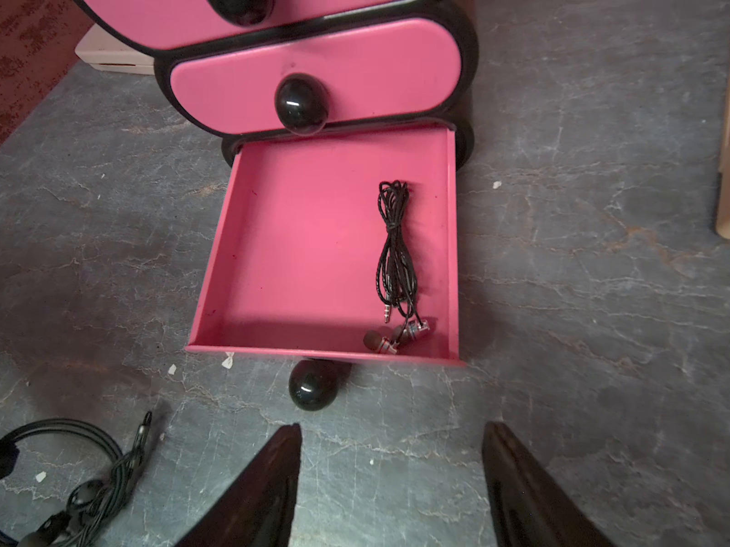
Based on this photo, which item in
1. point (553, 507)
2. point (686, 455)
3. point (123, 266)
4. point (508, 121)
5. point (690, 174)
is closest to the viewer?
point (553, 507)

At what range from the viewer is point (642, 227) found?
191 mm

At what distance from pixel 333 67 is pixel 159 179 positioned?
0.27m

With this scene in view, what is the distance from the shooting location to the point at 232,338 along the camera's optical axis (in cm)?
23.3

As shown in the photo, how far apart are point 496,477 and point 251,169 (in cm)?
25.7

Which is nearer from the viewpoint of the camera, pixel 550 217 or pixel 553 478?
pixel 553 478

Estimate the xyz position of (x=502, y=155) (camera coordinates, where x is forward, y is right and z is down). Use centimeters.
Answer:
(23.9, 11.1, -8.9)

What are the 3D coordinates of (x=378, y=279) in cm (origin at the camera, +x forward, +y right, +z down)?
(21.1, 1.0, 0.3)

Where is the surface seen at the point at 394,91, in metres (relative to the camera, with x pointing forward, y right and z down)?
(0.178, 0.018, -0.100)

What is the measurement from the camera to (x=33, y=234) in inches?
14.40

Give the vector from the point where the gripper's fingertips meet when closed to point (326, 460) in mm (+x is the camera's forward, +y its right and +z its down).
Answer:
(101, -31, 60)

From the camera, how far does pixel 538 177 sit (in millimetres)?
224

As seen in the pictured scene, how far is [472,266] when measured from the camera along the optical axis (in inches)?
8.43

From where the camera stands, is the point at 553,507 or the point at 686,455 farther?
the point at 686,455

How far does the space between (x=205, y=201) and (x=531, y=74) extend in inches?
12.72

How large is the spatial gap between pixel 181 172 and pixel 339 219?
8.13 inches

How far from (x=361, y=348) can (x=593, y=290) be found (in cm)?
15.4

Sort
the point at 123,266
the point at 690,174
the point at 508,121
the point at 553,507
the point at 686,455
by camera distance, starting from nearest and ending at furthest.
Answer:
1. the point at 553,507
2. the point at 686,455
3. the point at 690,174
4. the point at 508,121
5. the point at 123,266

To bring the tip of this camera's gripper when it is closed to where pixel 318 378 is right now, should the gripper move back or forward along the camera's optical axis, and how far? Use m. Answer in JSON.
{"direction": "forward", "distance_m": 0.086}

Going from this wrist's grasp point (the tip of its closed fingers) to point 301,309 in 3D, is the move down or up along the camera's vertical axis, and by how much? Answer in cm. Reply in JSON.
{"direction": "up", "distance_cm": 2.4}

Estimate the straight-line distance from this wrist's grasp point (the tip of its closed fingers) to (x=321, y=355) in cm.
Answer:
8.1

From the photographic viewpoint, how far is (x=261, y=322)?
23.5cm

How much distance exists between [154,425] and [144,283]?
0.392 feet

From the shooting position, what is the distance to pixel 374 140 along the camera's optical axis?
0.26 m

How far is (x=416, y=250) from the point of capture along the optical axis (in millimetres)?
217

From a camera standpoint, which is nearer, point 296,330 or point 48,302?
point 296,330

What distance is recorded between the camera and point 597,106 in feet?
0.76
